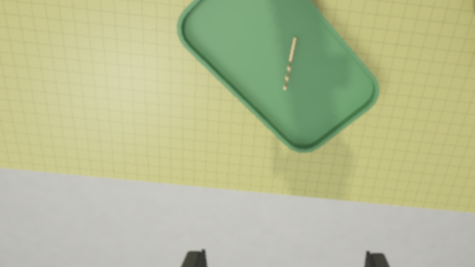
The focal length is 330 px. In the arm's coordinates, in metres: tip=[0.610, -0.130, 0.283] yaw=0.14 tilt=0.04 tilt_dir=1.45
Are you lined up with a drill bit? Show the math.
Drill bit: at (291, 59)
Going straight down, the gripper lands at: (283, 67)
Offset right in the image ~ 0.008 m
Offset up in the image ~ 0.011 m
Image right, in the arm's axes = (cos(yaw), sin(yaw)) = (cos(0.14), sin(0.14)) = (0.990, 0.140)
Image up, in the arm's axes = (-sin(yaw), cos(yaw)) = (-0.140, 0.990)
Move = offset right * image right + offset up * image up = 0.008 * (0.990, 0.140) + 0.011 * (-0.140, 0.990) = (0.006, 0.012) m
Target = tip + move = (0.610, -0.130) + (0.006, 0.012) = (0.616, -0.118) m
Distance to move = sqrt(0.006**2 + 0.012**2) = 0.013 m
Lined up (within 0.02 m)? 0.013 < 0.02, so yes
